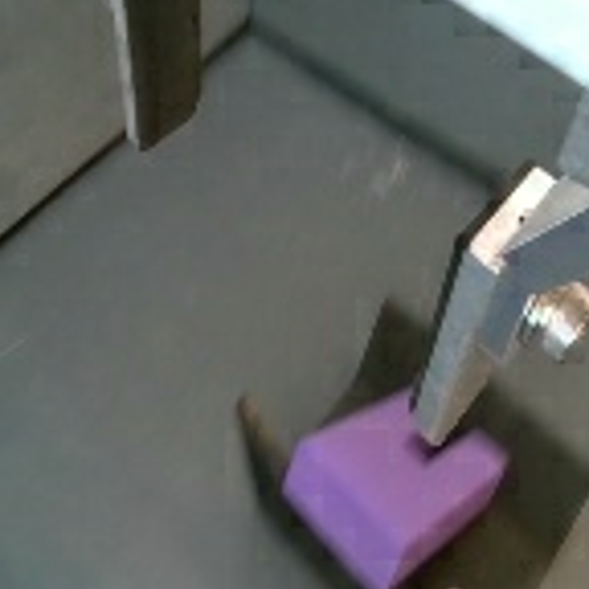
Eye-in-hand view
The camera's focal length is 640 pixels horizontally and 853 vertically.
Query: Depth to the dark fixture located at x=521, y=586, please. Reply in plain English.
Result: The camera is 11.5 in from the dark fixture located at x=521, y=586.
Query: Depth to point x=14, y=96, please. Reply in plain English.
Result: The camera is 17.7 in from point x=14, y=96.
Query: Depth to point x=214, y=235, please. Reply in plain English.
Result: The camera is 17.1 in from point x=214, y=235.
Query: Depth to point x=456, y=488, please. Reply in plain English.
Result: The camera is 10.8 in from point x=456, y=488.
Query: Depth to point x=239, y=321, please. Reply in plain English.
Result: The camera is 15.6 in from point x=239, y=321.
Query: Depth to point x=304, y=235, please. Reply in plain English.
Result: The camera is 16.8 in from point x=304, y=235.
